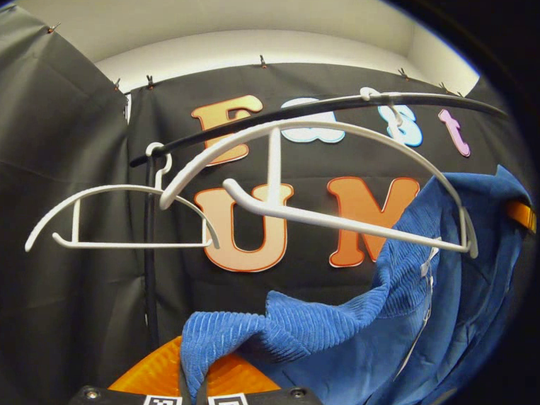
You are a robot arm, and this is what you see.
Range to the dark upright post at (148, 265) (millimetres)? Roughly is fine. Just the number.
Answer:
287
What's the distance from my viewpoint to the spot at pixel (140, 82) (millimetres)? Roughly is fine. Just the number.
Answer:
900
Can you tell if the spot at pixel (108, 275) is more than 900 millimetres away from the camera? Write 1 for yes and 0 for no.
Answer:
0
Based on this photo, what's the distance between the dark upright post at (148, 265) and the spot at pixel (125, 84) (millimetres)? Roughly is fine. Just the number.
Answer:
1174
What's the z-distance of the spot at pixel (211, 355) from the camera (millimetres)? Roughly is fine. Just the number.
Answer:
83
Any idea how far the spot at pixel (140, 82) is from the spot at pixel (108, 275) (millimetres)? Roughly is fine. Just the number.
Answer:
1084
